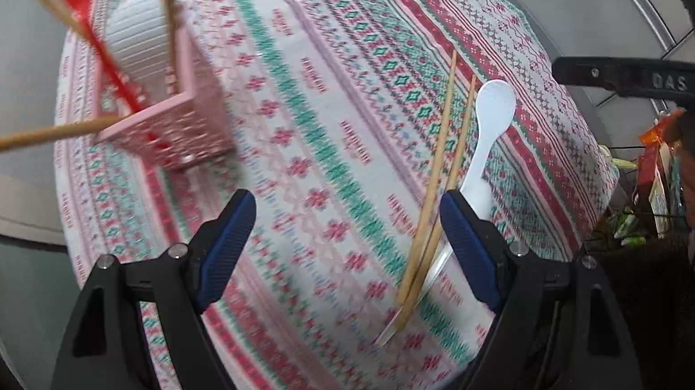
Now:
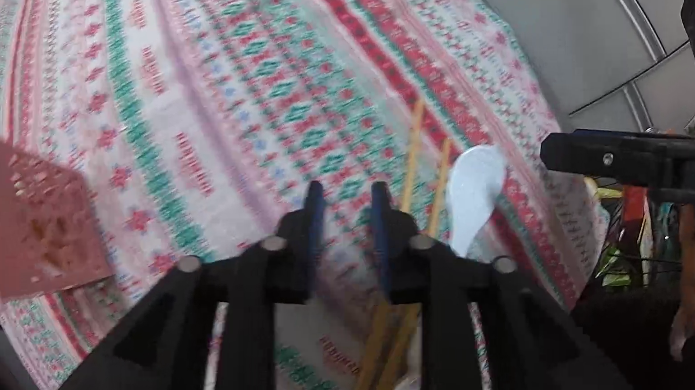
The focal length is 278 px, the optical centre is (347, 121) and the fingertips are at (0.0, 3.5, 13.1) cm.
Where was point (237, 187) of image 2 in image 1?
[343, 88]
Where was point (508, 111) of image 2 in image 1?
[518, 66]
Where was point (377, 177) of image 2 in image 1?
[429, 91]
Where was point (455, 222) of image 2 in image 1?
[480, 128]
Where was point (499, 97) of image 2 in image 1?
[512, 56]
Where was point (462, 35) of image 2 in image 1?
[485, 16]
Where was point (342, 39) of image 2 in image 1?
[405, 14]
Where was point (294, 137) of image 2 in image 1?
[378, 63]
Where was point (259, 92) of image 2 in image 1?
[356, 38]
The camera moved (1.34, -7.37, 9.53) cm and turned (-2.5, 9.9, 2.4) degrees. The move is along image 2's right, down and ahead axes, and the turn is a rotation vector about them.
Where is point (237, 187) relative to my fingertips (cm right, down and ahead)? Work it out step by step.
In image 1: (343, 88)
Lens distortion: small
Without the rotation = (343, 88) rotated by (2.5, -9.9, -2.4) degrees = (292, 76)
Disparity in y = 76 − 187 = -111 px
Pixels from centre = 76 − 121 = -45 px
Depth = (focal length × move down − pixels from centre × move ahead) / disparity = (278 × (-7.37) − (-45) × 9.53) / (-111) = (-2048.86 − (-428.85)) / (-111) = -1620.01 / (-111) = 14.6 cm
Right of the camera ≈ -6.3 cm
Down from the camera ≈ 3.7 cm
Offset = (right, down, depth) − fingertips = (-6.3, 3.7, 14.6) − (0.0, 3.5, 13.1) = (-6.3, 0.2, 1.5) cm
Between the fingers? no
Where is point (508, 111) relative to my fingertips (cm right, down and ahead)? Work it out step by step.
In image 1: (518, 66)
Lens distortion: too large to triangulate
Depth by eye ≈ 19.8 cm
Right of the camera ≈ 13.1 cm
Down from the camera ≈ -0.8 cm
Offset = (right, down, depth) − fingertips = (13.1, -0.8, 19.8) − (0.0, 3.5, 13.1) = (13.1, -4.3, 6.7) cm
Between the fingers? no
